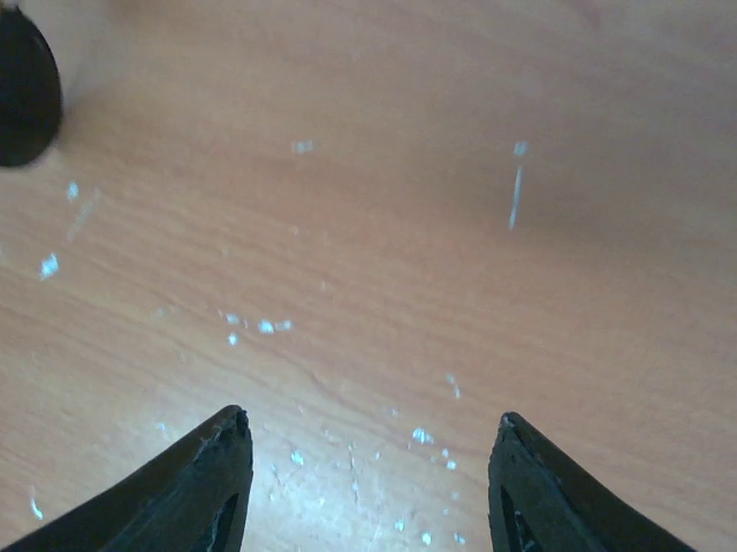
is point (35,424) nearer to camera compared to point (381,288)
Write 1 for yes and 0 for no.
0
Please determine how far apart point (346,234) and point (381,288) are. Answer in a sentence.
Between point (346,234) and point (381,288), the distance is 0.028 metres.
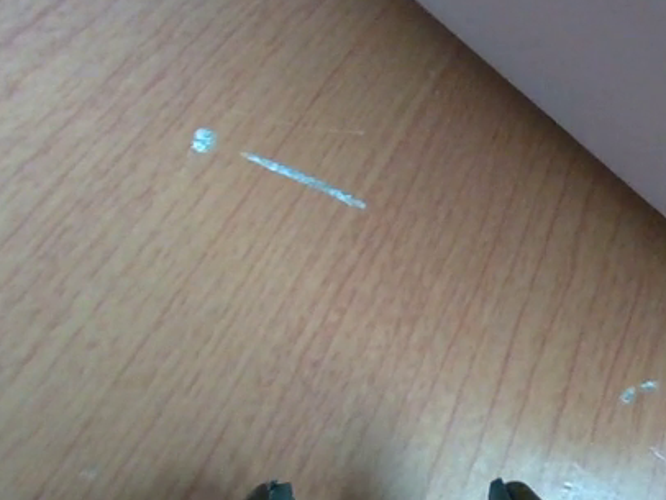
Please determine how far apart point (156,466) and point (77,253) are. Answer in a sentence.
Between point (156,466) and point (77,253), the distance is 0.035 metres.
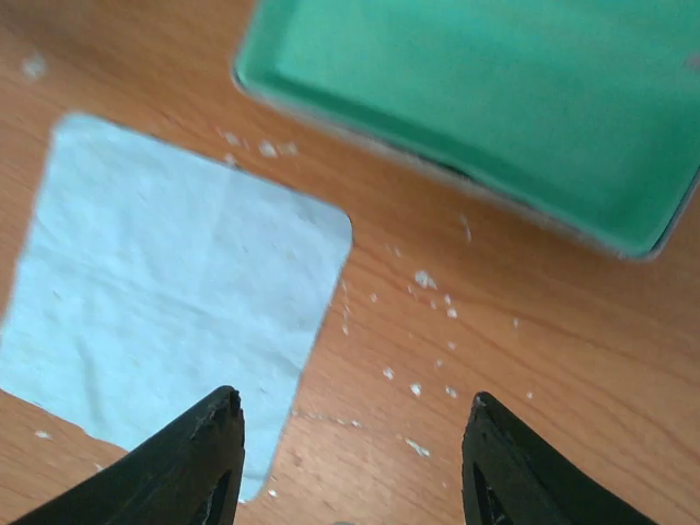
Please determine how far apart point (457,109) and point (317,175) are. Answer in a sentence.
Between point (457,109) and point (317,175), the distance is 0.059 metres.
